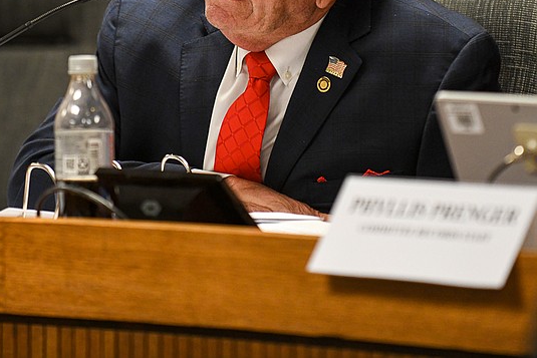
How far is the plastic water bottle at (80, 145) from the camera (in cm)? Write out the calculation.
Endpoints: (84, 54), (84, 215)
Actual size ≈ 17.4 cm
Size in pixels = 215 - 54 = 161 px
Focal length ≈ 4290 px
Depth = focal length · actual size / size in pixels = 4290 · 17.4 / 161 = 463.6 cm
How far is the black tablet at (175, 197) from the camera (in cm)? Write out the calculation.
Endpoints: (96, 173), (255, 225)
Actual size ≈ 17.3 cm
Size in pixels = √((255 - 96)² + (225 - 173)²) = 167 px
Depth = focal length · actual size / size in pixels = 4290 · 17.3 / 167 = 444.4 cm
